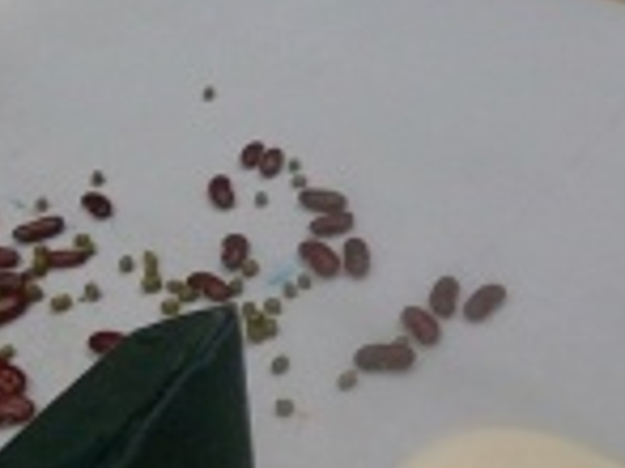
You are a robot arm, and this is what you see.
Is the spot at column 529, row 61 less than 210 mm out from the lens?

no

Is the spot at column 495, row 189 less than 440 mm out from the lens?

yes

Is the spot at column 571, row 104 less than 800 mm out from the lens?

yes

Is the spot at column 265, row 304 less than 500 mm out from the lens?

yes

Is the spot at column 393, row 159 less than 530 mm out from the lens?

yes

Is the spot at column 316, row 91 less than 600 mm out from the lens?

yes

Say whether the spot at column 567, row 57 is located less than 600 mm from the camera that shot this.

yes

